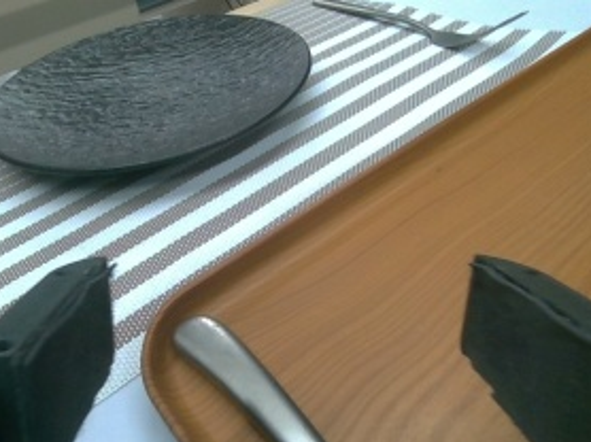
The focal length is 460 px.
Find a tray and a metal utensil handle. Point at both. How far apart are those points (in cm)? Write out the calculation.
Tray: pixel (543, 183), depth ≈ 20.0 cm
Metal utensil handle: pixel (209, 343), depth ≈ 15.9 cm
Difference in the image plane ≈ 15.5 cm
Depth difference = 20.0 - 15.9 = 4.1 cm
Distance = √(difference in the image plane² + depth difference²) = √(15.5² + 4.1²) = 16.0 cm
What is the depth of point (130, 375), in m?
0.163
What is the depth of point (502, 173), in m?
0.208
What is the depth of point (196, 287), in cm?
17.2
